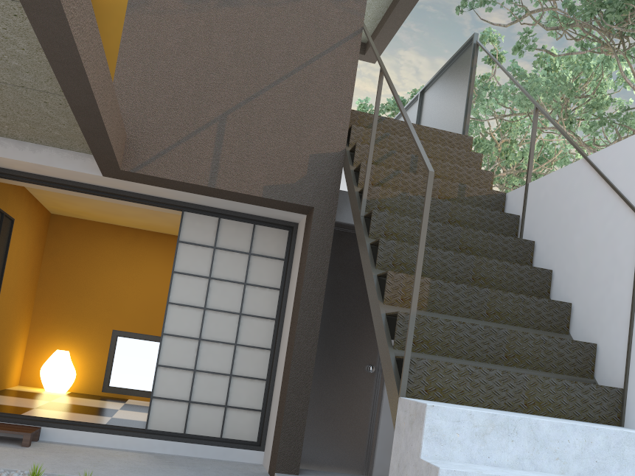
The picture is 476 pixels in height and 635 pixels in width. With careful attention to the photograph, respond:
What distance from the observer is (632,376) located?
3.06 m

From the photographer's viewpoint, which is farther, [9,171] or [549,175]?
[9,171]

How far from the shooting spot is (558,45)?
18070mm

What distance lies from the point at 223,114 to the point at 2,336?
352cm

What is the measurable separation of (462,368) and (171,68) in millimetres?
3184

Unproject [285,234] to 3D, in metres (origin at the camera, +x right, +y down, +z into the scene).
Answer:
(-0.27, -0.03, 5.67)

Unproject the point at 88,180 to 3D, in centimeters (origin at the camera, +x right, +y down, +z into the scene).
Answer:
(-180, -44, 520)

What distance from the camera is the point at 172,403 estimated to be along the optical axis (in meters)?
5.26

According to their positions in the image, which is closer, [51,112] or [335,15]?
[51,112]

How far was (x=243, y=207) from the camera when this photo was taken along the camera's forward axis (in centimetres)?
531

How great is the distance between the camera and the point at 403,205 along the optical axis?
4325 millimetres

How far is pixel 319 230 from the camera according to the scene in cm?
493

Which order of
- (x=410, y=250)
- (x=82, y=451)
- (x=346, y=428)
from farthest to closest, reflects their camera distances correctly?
(x=346, y=428) → (x=82, y=451) → (x=410, y=250)

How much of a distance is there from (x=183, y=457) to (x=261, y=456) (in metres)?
0.63

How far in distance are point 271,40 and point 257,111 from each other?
572 millimetres

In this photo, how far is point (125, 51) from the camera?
15.9ft

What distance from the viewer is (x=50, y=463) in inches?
162

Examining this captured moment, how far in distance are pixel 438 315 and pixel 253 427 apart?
2517 mm

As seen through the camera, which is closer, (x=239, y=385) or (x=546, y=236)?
(x=546, y=236)

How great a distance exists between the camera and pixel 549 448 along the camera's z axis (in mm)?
2599

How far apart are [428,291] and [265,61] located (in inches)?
96.4

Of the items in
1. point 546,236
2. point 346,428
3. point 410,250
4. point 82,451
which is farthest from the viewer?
point 346,428

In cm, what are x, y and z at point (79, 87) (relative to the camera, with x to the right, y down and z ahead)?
(-115, -72, 324)
